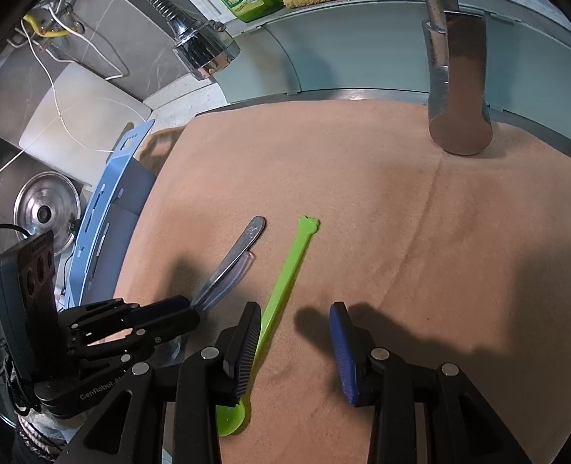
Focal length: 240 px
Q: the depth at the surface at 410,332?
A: About 10.8 cm.
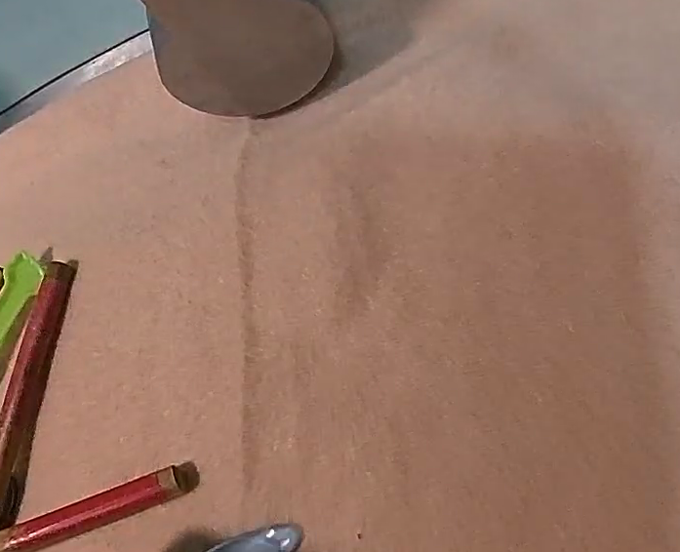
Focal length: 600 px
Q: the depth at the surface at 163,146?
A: About 17.0 cm.
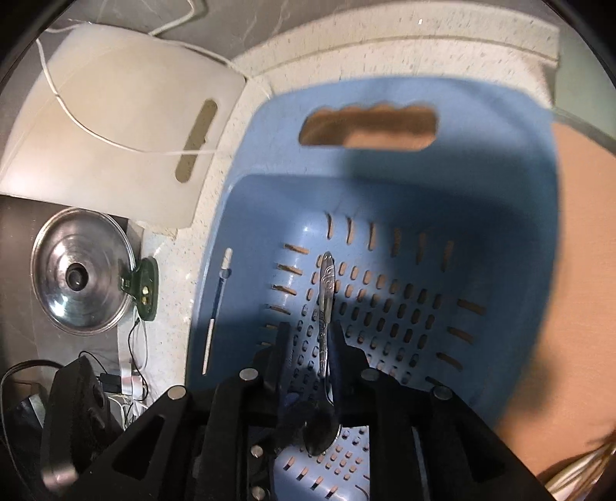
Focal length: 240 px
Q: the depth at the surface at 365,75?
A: About 18.1 cm.
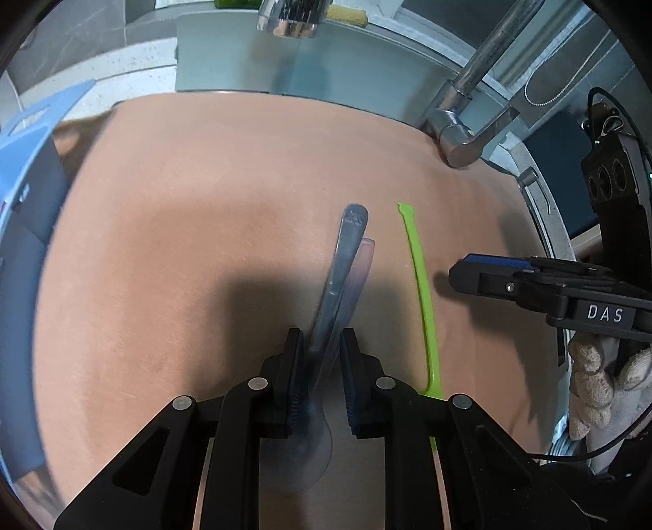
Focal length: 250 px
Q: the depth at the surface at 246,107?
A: About 18.1 cm.
